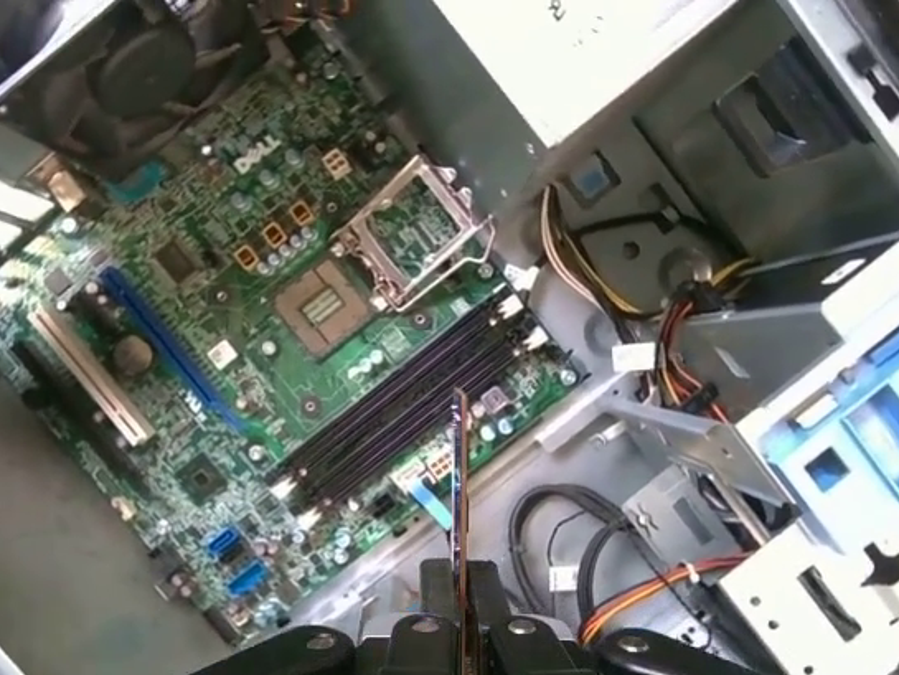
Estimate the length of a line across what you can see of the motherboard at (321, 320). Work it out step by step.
Physical span ≈ 24.6 cm
Opposite edges: (99, 487), (470, 209)
Apparent span = √((470 − 99)² + (487 − 209)²) = 464 px
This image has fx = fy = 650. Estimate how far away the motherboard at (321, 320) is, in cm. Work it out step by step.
Distance = focal length × physical span / apparent span = 650 × 24.6 / 464 = 34.5 cm
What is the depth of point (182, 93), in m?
0.271
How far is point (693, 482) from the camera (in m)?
0.315
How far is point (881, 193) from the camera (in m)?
0.214
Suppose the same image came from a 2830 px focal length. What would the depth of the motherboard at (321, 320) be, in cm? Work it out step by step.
Distance = focal length × physical span / apparent span = 2830 × 24.6 / 464 = 150.0 cm
